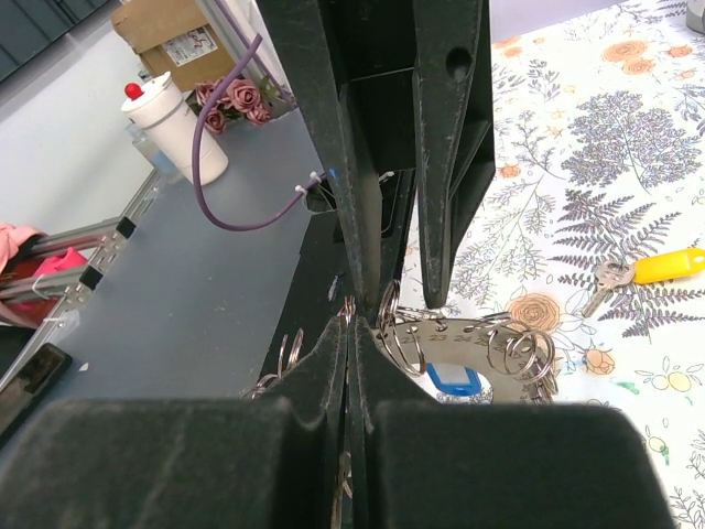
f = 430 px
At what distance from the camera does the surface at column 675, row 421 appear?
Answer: Approximately 25.0 cm
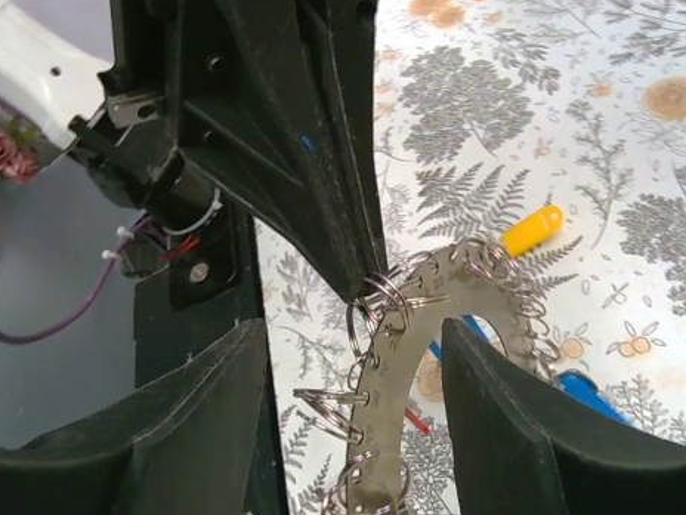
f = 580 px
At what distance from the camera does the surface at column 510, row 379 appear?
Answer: Approximately 10.0 cm
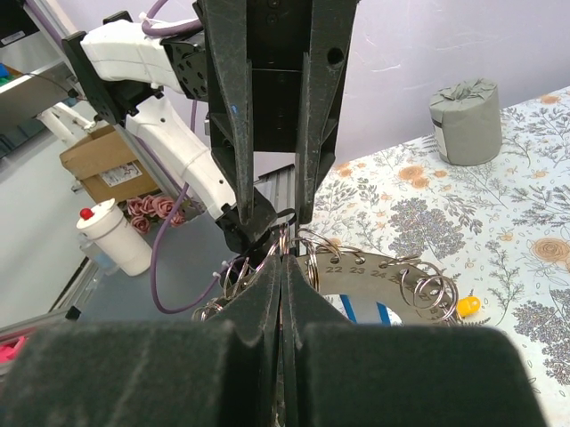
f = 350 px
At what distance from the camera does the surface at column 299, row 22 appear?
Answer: Approximately 17.0 cm
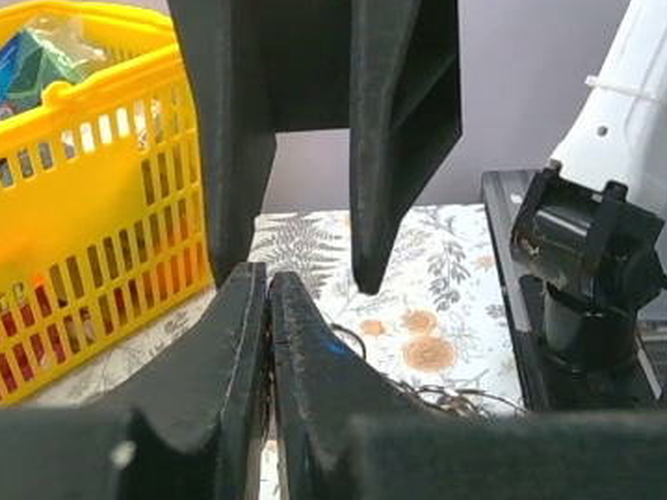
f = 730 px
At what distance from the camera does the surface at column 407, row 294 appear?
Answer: Approximately 65.1 cm
